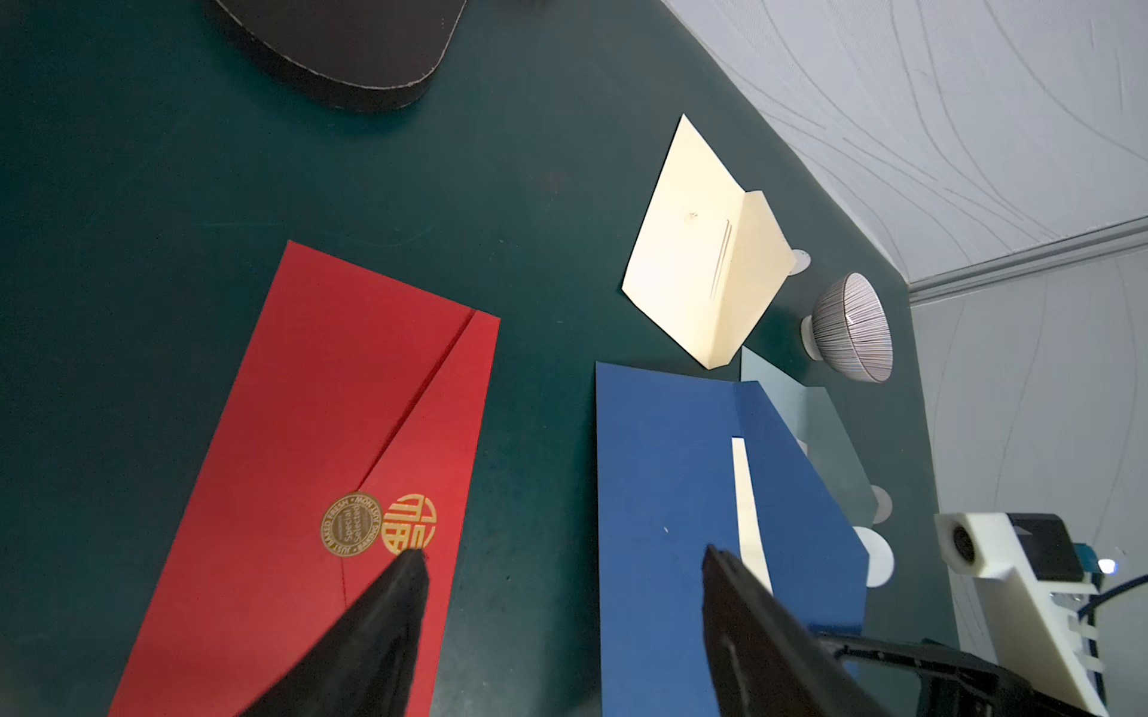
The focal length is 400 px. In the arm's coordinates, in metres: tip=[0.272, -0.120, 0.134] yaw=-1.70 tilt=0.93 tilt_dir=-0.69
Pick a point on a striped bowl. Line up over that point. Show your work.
Striped bowl: pixel (846, 339)
Where the gripper would land: (418, 520)
Offset right in the image ≈ 0.378 m
Offset up in the image ≈ 0.134 m
Image right, in the arm's axes = (cos(yaw), sin(yaw)) = (cos(-1.70), sin(-1.70)) = (-0.129, -0.992)
Image up, in the arm's axes = (-sin(yaw), cos(yaw)) = (0.992, -0.129)
Move = offset right · image right + offset up · image up = 0.378 · (-0.129, -0.992) + 0.134 · (0.992, -0.129) = (0.084, -0.392) m
Goal = tip + move = (0.272, -0.120) + (0.084, -0.392) = (0.356, -0.512) m
Length of the move = √(0.084² + (-0.392)²) = 0.401 m
Lined up to begin with (within 0.02 m)? 0.401 ≥ 0.02, so no
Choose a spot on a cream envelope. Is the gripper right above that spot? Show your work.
Cream envelope: pixel (711, 260)
Where the gripper would land: (418, 520)
Offset right in the image ≈ 0.252 m
Offset up in the image ≈ 0.200 m
Image right, in the arm's axes = (cos(yaw), sin(yaw)) = (cos(-1.70), sin(-1.70)) = (-0.129, -0.992)
Image up, in the arm's axes = (-sin(yaw), cos(yaw)) = (0.992, -0.129)
Move = offset right · image right + offset up · image up = 0.252 · (-0.129, -0.992) + 0.200 · (0.992, -0.129) = (0.166, -0.276) m
Goal = tip + move = (0.272, -0.120) + (0.166, -0.276) = (0.438, -0.396) m
Length of the move = √(0.166² + (-0.276)²) = 0.322 m
Lined up (within 0.02 m)? 0.322 ≥ 0.02, so no
